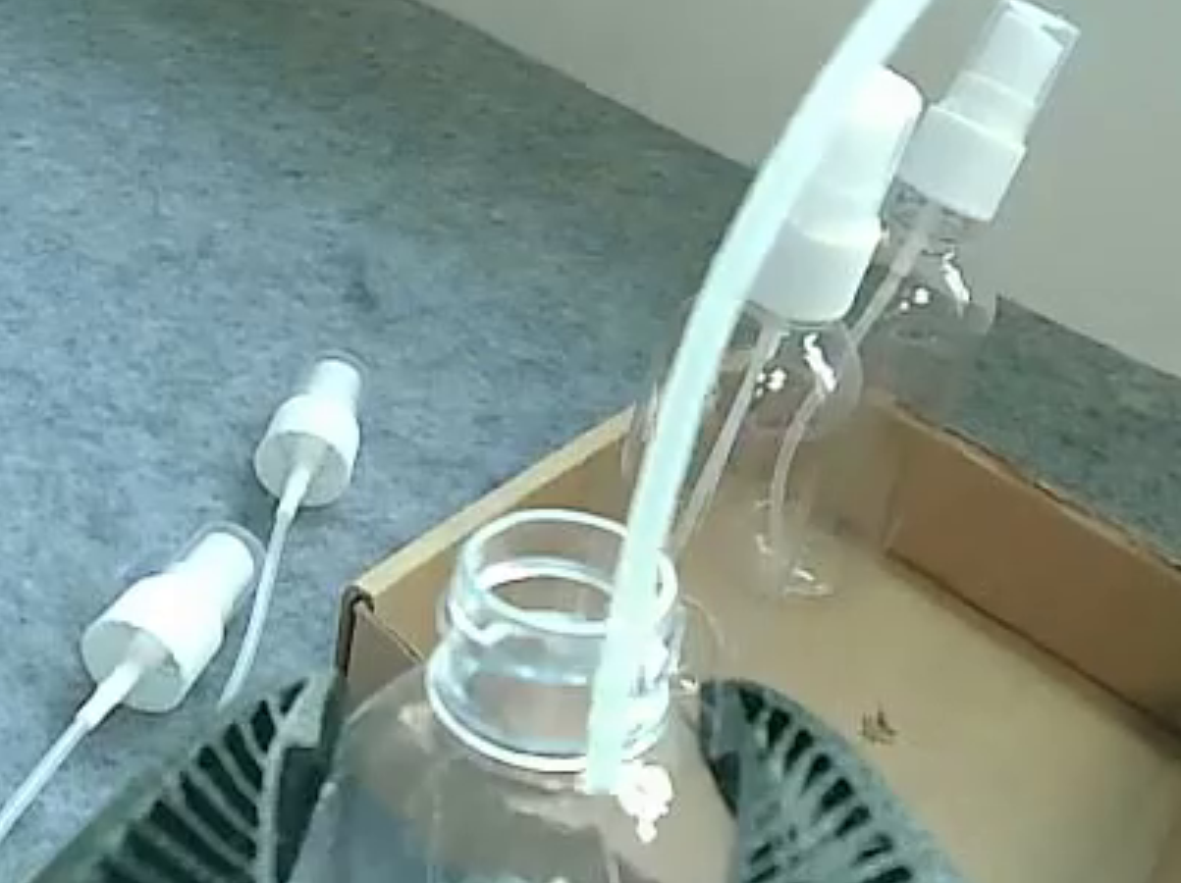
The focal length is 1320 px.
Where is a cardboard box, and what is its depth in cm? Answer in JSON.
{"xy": [1091, 719], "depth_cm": 31.5}
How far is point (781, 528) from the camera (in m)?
0.323
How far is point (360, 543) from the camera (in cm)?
31.5
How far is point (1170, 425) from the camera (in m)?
0.430
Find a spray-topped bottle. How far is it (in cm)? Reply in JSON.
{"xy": [923, 310], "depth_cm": 28.2}
